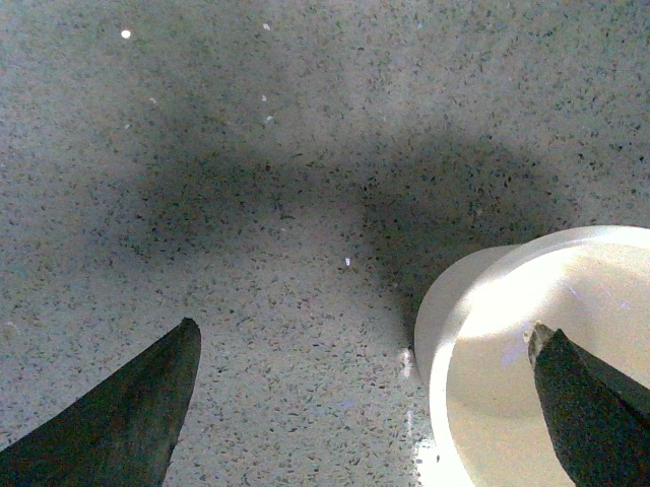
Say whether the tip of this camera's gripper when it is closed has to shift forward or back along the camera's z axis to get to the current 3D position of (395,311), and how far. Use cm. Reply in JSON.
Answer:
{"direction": "forward", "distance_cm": 9.6}

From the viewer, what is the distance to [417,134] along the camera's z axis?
0.638ft

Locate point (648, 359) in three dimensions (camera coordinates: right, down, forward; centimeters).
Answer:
(12.4, 4.2, 15.4)

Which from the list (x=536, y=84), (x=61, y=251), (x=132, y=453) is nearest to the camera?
(x=132, y=453)

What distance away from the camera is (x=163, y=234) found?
20.8 cm

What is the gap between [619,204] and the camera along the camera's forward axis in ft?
0.620

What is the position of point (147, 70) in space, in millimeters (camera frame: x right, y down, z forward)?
(-93, -94, 211)

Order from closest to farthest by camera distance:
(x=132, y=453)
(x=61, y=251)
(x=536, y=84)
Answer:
1. (x=132, y=453)
2. (x=536, y=84)
3. (x=61, y=251)

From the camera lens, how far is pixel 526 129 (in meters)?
0.191

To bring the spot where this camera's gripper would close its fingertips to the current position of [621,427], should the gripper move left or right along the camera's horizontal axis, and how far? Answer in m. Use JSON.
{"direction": "right", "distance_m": 0.045}

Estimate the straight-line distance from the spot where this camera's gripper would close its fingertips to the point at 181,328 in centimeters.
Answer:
4.3

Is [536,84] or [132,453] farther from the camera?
[536,84]

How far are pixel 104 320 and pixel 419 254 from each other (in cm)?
16.5

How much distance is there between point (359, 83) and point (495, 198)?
86mm

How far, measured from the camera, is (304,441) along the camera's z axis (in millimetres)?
202

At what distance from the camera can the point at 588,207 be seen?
190 mm

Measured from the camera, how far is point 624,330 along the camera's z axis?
0.544 feet

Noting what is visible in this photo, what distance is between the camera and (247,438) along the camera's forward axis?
0.670ft

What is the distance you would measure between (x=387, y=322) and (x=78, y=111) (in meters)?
0.196

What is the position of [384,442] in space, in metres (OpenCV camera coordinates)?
(0.029, 0.095, 0.198)

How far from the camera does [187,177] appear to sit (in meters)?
0.206

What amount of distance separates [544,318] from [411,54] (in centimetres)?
14.1

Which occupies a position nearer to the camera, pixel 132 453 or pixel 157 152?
pixel 132 453

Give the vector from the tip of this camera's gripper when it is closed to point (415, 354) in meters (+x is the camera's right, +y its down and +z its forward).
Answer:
(0.032, 0.026, 0.080)

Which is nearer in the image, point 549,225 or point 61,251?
point 549,225

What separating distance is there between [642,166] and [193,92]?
0.723 feet

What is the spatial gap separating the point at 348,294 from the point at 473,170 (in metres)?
0.085
